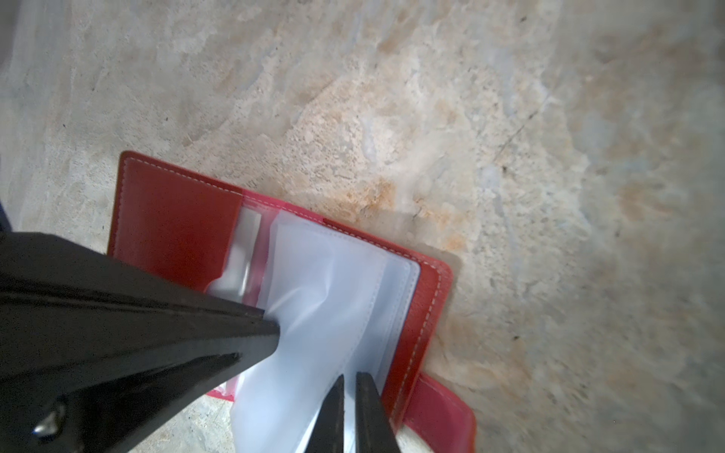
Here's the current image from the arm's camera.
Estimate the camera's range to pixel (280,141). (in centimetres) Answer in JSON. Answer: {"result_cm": 13}
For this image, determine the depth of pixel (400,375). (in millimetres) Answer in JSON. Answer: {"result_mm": 102}
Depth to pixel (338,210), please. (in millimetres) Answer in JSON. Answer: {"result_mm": 117}
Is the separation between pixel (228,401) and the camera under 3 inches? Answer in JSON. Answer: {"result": false}
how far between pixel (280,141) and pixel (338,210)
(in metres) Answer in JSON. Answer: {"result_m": 0.05}
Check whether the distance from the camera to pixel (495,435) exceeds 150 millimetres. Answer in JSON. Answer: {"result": false}
